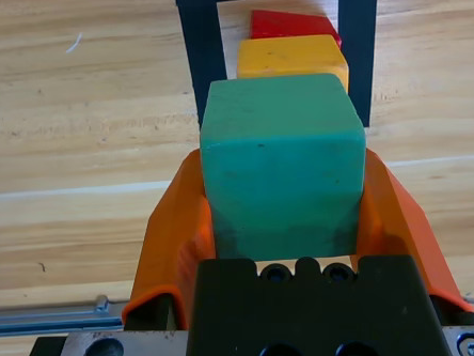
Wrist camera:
Q: How far does the camera sit from the green cube at (281, 139), in centimeters? Round it. Leave out the unit.
A: 10
Q: Determine the physical width of the green cube at (281, 139). (Unit: centimeters) Round it. Leave out the unit.
A: 4
